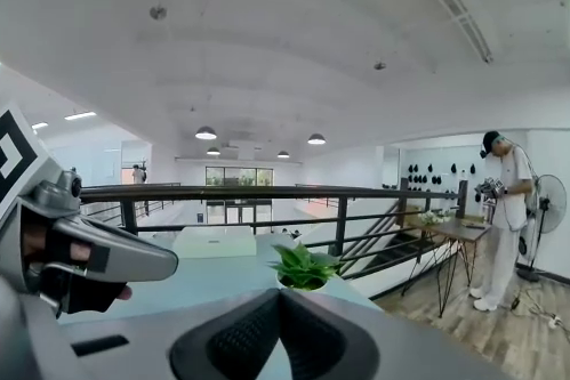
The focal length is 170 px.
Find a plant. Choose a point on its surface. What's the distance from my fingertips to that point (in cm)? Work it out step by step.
Where the fingertips would meet: at (271, 287), depth ~ 10.7 cm
Plant: at (305, 267), depth ~ 33.9 cm
Ahead = object depth - fingertip depth = 33.9 - 10.7 = 23.2 cm
Right of the fingertips ~ 5.5 cm
Down from the fingertips ~ 7.2 cm
Straight-line distance = sqrt(ahead**2 + right**2 + down**2) = sqrt(23.2**2 + 5.5**2 + 7.2**2) = 24.9 cm
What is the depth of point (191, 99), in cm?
400.7
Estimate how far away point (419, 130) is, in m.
2.842
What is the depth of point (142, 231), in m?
0.825
